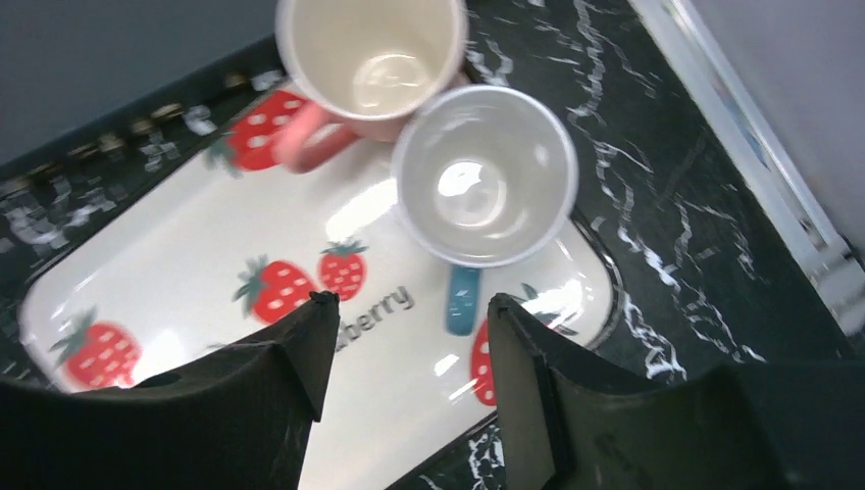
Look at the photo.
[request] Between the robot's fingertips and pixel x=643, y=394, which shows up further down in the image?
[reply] pixel x=643, y=394
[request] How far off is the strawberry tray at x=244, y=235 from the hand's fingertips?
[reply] around 7.9 inches
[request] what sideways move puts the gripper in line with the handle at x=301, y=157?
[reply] left by 2.2 inches
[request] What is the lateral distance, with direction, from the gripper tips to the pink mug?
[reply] left by 1.4 inches
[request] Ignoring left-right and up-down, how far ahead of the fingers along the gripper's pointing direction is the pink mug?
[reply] around 7.4 inches
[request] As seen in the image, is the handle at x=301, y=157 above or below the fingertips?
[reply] above
